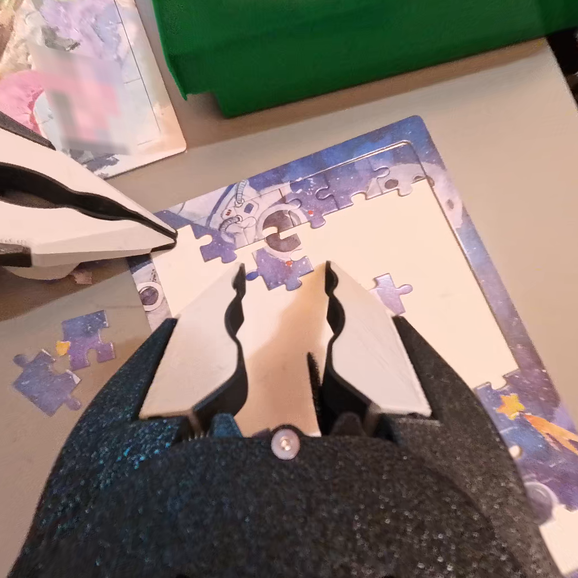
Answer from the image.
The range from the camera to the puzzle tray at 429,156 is 163 mm.
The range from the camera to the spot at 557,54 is 173 mm.
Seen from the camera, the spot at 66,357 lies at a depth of 149 mm.
